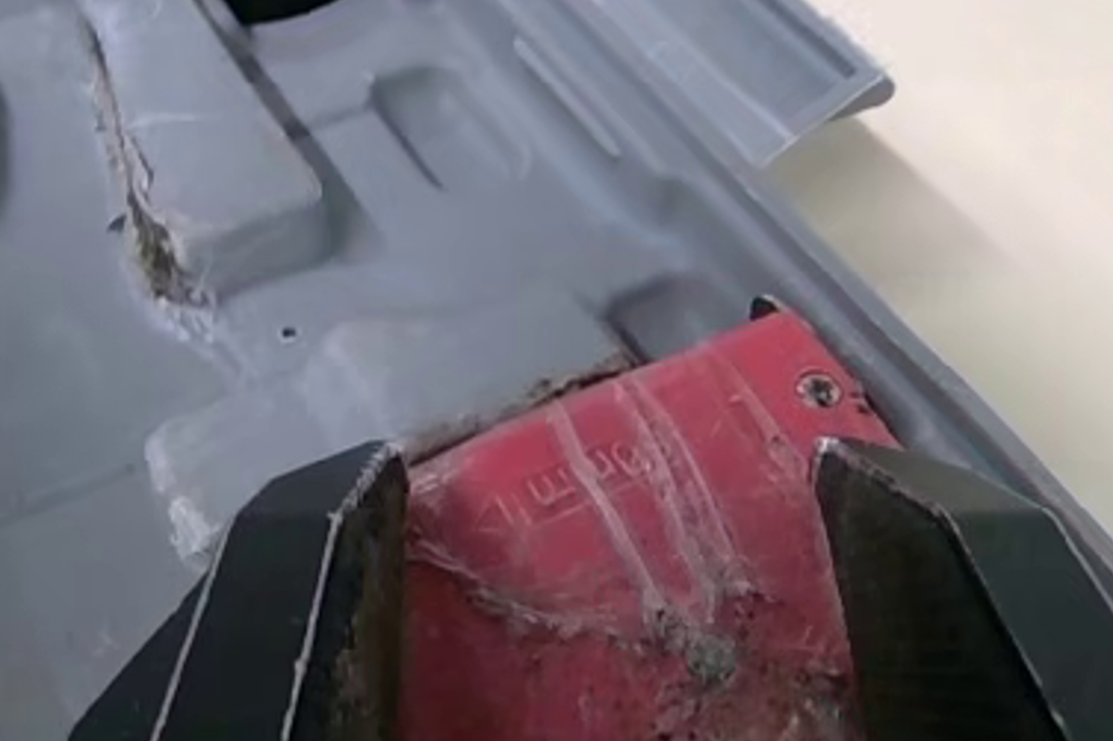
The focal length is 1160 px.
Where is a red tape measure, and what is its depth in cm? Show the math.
Position in the image: (662, 650)
Endpoints: (403, 693), (848, 667)
Size in pixels = sqrt((848 - 403)^2 + (693 - 667)^2) = 446 px
Actual size ≈ 3.7 cm
Distance from the camera = focal length * actual size / size in pixels = 1160 * 3.7 / 446 = 9.6 cm
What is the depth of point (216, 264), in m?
0.13
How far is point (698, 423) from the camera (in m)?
0.11
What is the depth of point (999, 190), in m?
0.16
